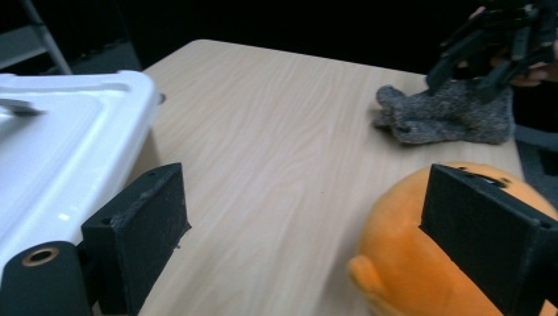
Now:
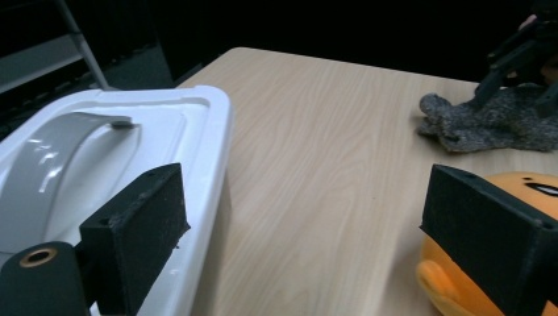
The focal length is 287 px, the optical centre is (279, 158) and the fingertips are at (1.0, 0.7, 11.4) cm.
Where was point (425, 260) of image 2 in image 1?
[358, 255]
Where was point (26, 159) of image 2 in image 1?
out of view
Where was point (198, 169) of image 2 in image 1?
[96, 159]
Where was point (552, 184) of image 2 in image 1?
[489, 175]
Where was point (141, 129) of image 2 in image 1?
[47, 116]
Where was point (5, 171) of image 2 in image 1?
out of view
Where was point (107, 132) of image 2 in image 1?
[7, 119]
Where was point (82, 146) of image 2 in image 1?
out of view
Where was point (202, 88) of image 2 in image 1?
[126, 74]
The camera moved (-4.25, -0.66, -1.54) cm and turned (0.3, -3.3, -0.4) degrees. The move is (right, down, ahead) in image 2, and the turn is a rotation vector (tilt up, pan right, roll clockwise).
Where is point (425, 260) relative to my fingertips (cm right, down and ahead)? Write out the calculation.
Match in image 1: (358, 255)
Lens distortion: small
Without the rotation = (358, 255) rotated by (-0.3, 3.3, 0.4) degrees = (376, 259)
Parallax in x = 376 − 425 = -49 px
Pixels from centre = 376 − 279 = 97 px
Depth = (focal length × move right − pixels from centre × move ahead) ÷ parallax = (287 × (-4.25) − 97 × (-1.54)) ÷ (-49) = (-1219.75 − (-149.38)) ÷ (-49) = -1070.37 ÷ (-49) = 21.8 cm
Right of the camera ≈ 11.3 cm
Down from the camera ≈ 7.8 cm
Offset = (right, down, depth) − fingertips = (11.3, 7.8, 21.8) − (1.0, 0.7, 11.4) = (10.3, 7.1, 10.4) cm
Between the fingers? no
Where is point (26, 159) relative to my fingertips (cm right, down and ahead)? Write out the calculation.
Match in image 1: out of view, so can't triangulate
Depth ≈ 15.2 cm
Right of the camera = (x − centre x) × depth ÷ focal length = (26 − 279) × 15.2 ÷ 287 = -13.4 cm
Down from the camera = (y − centre y) × depth ÷ focal length = (159 − 158) × 15.2 ÷ 287 = 0.1 cm
Offset = (right, down, depth) − fingertips = (-13.4, 0.1, 15.2) − (1.0, 0.7, 11.4) = (-14.4, -0.6, 3.8) cm
Between the fingers? no
